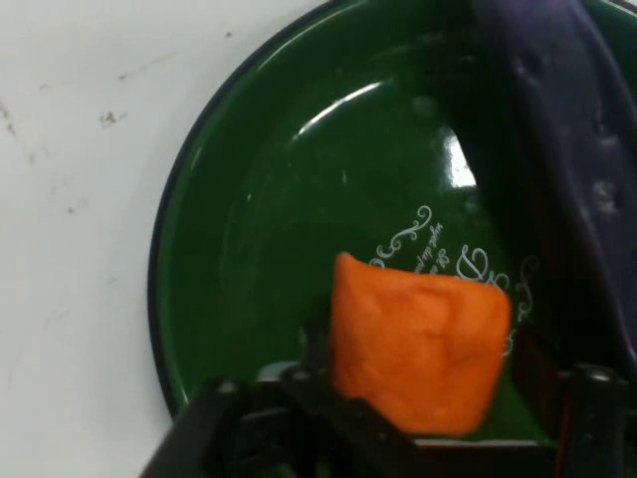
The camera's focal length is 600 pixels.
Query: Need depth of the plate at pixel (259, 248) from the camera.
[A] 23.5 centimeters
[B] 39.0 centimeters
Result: A
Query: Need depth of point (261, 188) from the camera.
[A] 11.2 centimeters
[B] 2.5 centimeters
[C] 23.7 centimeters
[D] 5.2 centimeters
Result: C
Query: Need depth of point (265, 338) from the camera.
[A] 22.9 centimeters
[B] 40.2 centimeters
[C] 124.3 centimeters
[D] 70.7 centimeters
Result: A
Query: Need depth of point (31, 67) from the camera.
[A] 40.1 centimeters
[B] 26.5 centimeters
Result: B
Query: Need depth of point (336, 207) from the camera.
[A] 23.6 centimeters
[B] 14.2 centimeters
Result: A
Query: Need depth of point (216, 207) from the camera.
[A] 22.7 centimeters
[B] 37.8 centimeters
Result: A
